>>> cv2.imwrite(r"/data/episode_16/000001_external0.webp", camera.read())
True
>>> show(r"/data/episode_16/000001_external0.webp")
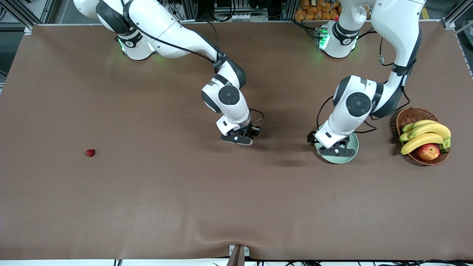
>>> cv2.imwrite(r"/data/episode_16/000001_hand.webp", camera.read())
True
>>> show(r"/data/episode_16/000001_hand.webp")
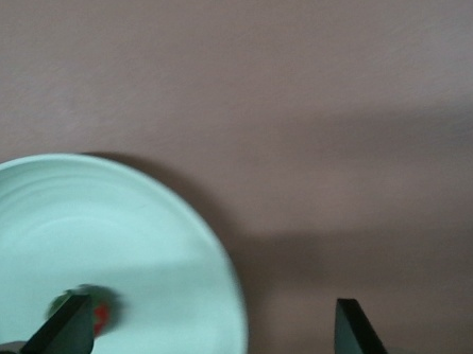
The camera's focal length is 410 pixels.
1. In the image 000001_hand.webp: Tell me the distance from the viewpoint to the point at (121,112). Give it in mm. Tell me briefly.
The z-distance from the camera to the point at (121,112) is 239 mm.
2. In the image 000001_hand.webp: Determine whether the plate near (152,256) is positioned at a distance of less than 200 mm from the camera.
no
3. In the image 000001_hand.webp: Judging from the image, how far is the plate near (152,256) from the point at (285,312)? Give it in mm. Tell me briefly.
A string stretched from the plate near (152,256) to the point at (285,312) would measure 86 mm.
